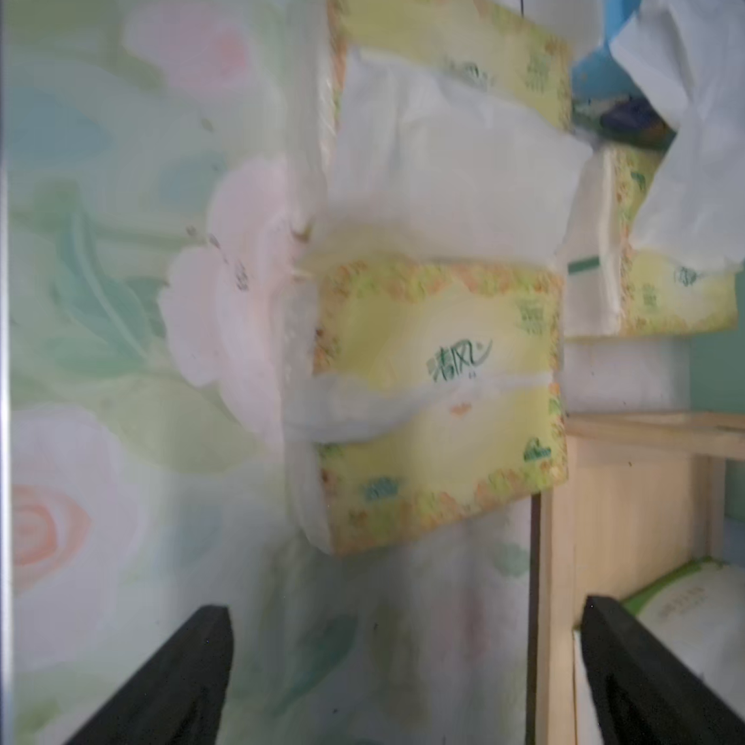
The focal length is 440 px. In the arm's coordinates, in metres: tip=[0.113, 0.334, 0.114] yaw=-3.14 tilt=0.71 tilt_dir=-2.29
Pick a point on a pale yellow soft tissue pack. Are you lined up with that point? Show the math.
Pale yellow soft tissue pack: at (441, 396)
Going straight down, the gripper lands at: (274, 506)
Gap right in the image ≈ 0.053 m
Gap up in the image ≈ 0.044 m
Image right, in the arm's axes = (cos(yaw), sin(yaw)) = (cos(-3.14), sin(-3.14)) = (-1.000, -0.002)
Image up, in the arm's axes = (-sin(yaw), cos(yaw)) = (0.002, -1.000)
Move = gap right × image right + gap up × image up = 0.053 × (-1.000, -0.002) + 0.044 × (0.002, -1.000) = (-0.053, -0.044) m
Goal = tip + move = (0.113, 0.334) + (-0.053, -0.044) = (0.060, 0.290) m
Distance to move = √((-0.053)² + (-0.044)²) = 0.069 m
Lined up (within 0.02 m)? 0.069 ≥ 0.02, so no
